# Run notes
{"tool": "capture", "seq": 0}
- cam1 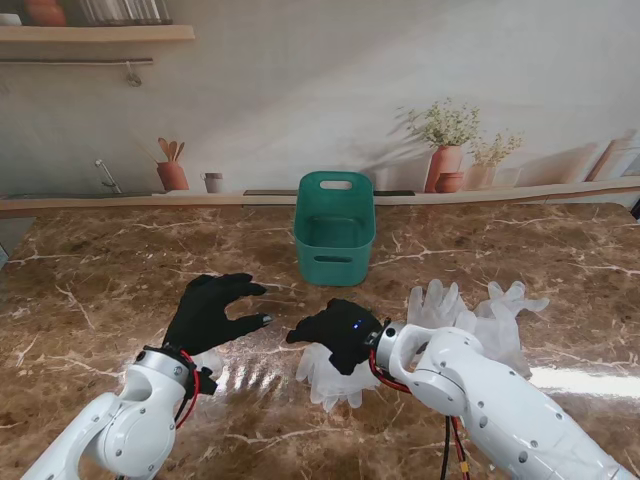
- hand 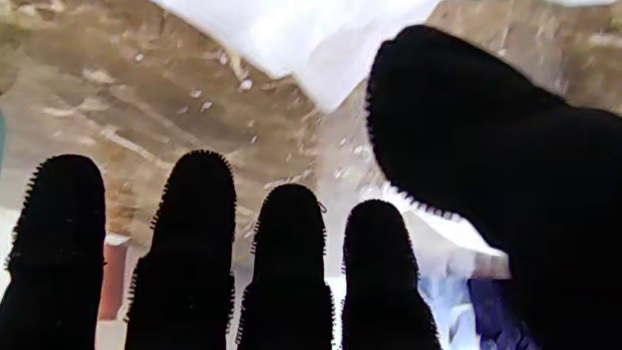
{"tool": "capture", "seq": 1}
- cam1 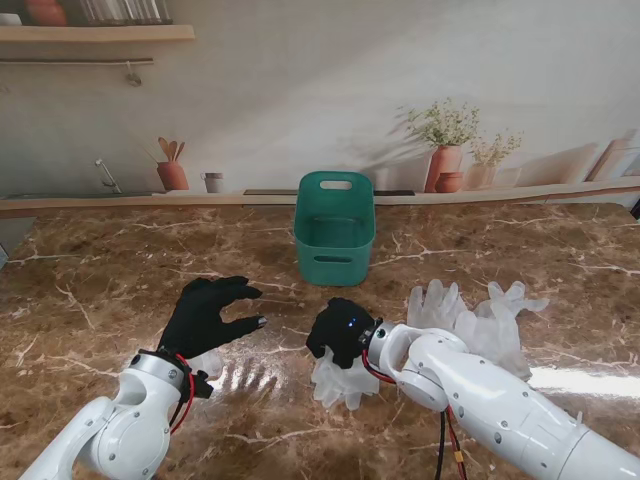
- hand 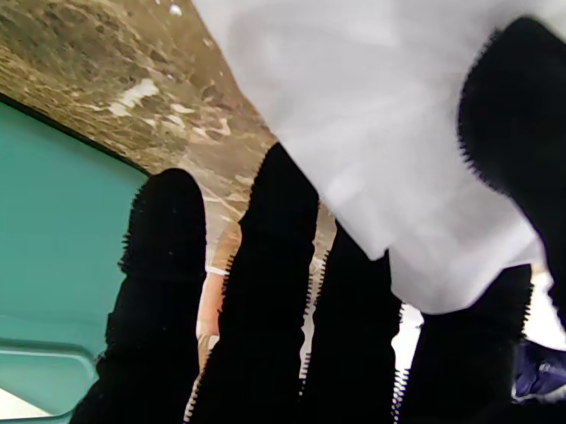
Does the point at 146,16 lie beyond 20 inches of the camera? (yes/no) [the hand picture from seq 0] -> No.
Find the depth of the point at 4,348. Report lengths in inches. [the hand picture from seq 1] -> 6.6 inches.
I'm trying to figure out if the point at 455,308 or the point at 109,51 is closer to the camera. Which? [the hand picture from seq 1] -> The point at 455,308.
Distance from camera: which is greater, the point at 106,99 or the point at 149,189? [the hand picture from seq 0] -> The point at 149,189.
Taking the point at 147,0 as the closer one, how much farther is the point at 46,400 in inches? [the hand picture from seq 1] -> 2.9 inches.
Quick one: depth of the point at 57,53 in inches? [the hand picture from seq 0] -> 8.5 inches.
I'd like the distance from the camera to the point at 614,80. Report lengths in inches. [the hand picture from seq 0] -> 8.9 inches.
